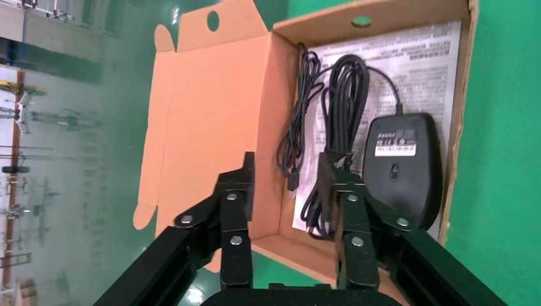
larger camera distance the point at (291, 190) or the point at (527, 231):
point at (291, 190)
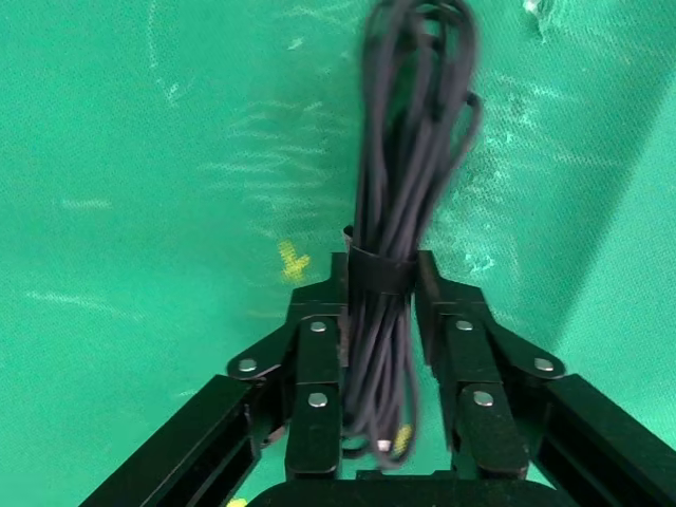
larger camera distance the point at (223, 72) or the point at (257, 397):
point at (223, 72)
